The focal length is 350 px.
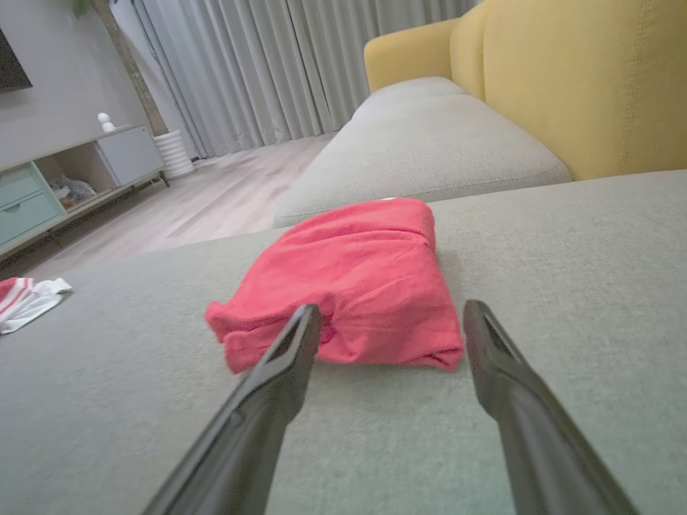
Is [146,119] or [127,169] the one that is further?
[146,119]

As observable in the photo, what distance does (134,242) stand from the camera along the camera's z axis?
2008mm

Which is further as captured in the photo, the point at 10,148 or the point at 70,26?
the point at 70,26

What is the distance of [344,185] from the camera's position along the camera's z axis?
2.218 ft

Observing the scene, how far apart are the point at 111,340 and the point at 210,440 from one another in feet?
1.034

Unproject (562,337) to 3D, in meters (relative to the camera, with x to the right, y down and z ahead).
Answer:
(0.129, 0.047, 0.191)

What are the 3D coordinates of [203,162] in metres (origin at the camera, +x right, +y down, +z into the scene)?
(-1.393, -0.947, 3.824)

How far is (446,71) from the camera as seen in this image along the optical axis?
2525 millimetres

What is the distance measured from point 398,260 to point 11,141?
3.078m

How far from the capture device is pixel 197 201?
245.3 centimetres

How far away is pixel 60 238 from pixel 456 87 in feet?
8.491

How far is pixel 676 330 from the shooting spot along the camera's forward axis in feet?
0.567

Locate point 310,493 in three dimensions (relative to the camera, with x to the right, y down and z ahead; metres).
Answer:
(-0.016, 0.113, 0.162)

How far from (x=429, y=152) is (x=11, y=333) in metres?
0.663

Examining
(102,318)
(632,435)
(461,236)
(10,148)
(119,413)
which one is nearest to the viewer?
(632,435)

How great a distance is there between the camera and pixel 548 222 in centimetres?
30.8

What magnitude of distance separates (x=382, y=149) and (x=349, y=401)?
65.5 cm

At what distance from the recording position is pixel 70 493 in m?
0.203

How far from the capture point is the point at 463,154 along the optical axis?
0.650 metres

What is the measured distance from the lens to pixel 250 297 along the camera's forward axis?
237 mm

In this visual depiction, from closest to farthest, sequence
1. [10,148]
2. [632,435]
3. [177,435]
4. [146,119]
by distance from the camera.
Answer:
1. [632,435]
2. [177,435]
3. [10,148]
4. [146,119]

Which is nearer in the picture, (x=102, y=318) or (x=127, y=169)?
(x=102, y=318)

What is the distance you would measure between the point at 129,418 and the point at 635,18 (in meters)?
0.683
